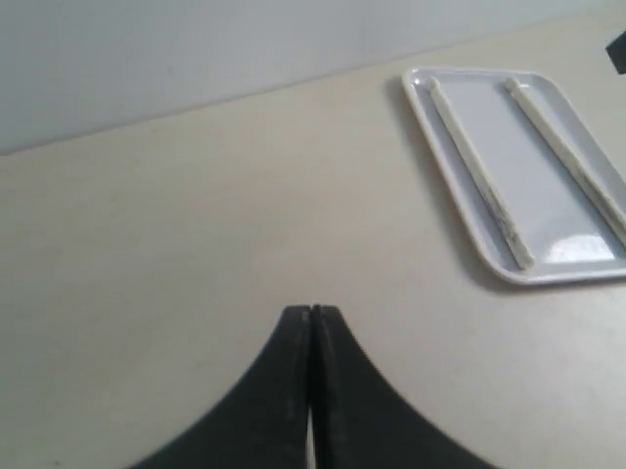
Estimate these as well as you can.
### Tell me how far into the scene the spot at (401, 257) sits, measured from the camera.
0.383 m

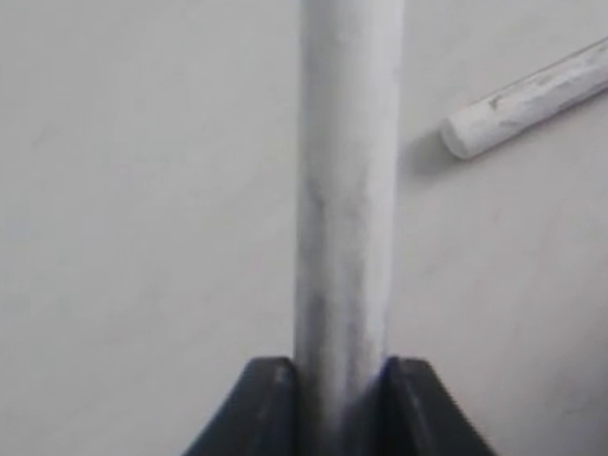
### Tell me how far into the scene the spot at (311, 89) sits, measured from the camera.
0.107 m

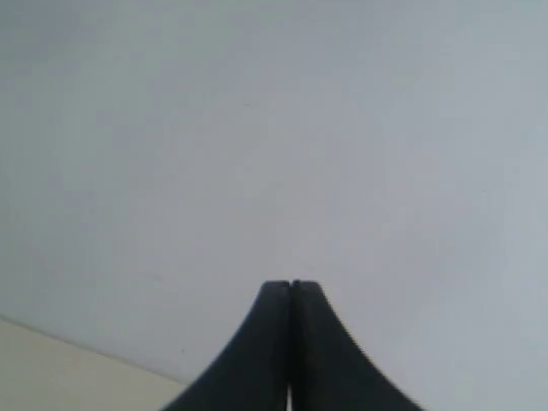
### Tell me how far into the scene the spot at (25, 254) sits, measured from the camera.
0.554 m

